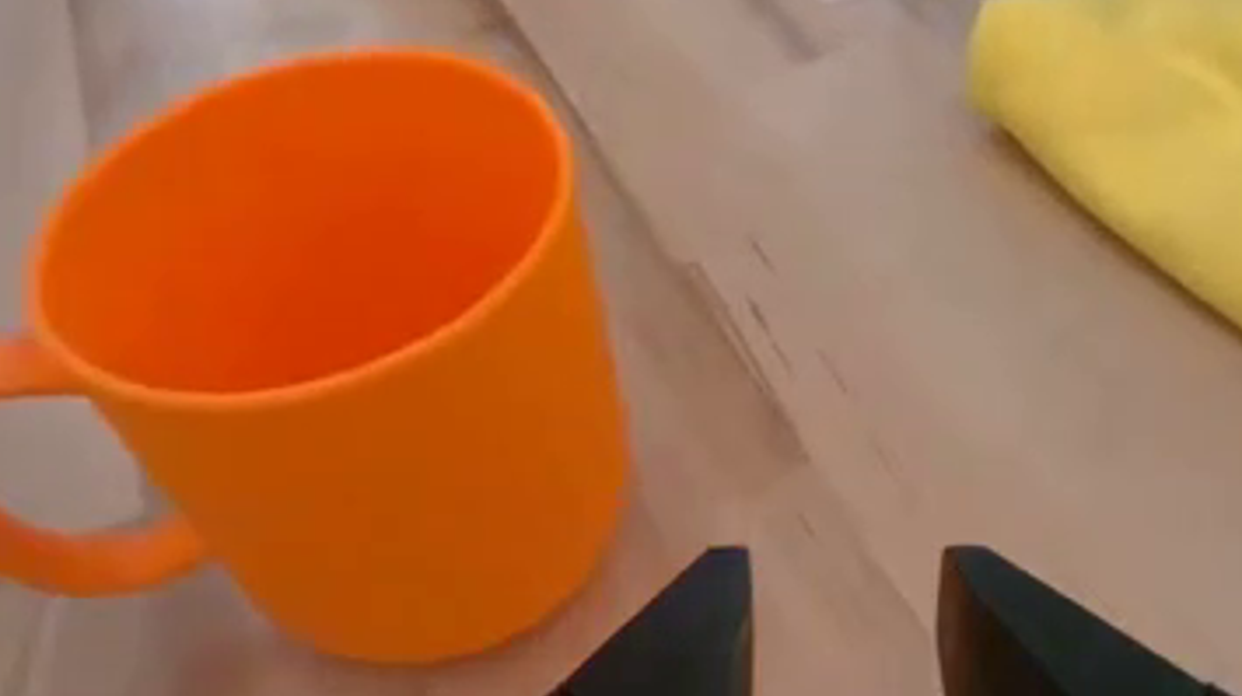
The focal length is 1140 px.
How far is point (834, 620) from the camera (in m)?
0.23
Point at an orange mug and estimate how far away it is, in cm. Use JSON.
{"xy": [316, 295], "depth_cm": 22.7}
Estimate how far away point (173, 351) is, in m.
0.20
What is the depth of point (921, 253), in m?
0.30
